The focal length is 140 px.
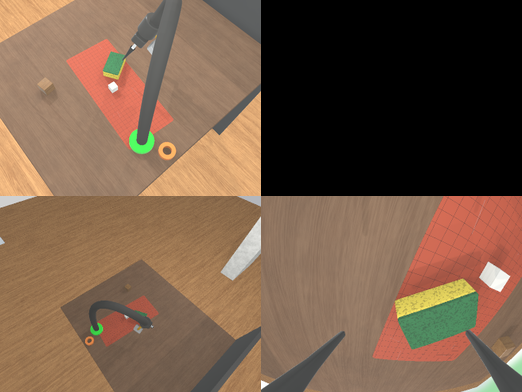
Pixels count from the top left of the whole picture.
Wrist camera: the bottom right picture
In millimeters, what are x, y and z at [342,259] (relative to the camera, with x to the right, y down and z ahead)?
(-55, -38, 150)

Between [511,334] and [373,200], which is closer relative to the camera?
[373,200]

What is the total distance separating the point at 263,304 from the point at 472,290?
311 millimetres

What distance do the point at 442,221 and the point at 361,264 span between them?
0.331 ft

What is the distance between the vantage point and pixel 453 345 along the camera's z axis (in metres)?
0.265

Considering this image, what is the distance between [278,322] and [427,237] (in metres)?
0.265

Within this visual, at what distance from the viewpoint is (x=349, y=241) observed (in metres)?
0.140

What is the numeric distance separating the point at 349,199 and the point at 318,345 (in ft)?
0.770

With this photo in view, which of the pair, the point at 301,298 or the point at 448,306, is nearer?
the point at 448,306

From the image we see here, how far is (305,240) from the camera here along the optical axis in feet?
0.438

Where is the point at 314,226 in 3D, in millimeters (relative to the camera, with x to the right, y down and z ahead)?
(-84, -70, 126)

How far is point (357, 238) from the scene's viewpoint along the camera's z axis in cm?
13.9

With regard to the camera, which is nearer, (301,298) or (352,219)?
(352,219)

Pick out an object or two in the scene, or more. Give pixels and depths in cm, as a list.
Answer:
- cube (494, 276): 14.8 cm
- sponge (437, 313): 15.3 cm

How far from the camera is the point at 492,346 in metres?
0.302

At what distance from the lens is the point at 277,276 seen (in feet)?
0.496

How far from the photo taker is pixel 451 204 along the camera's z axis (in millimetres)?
121

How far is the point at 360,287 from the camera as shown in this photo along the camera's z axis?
17.3cm
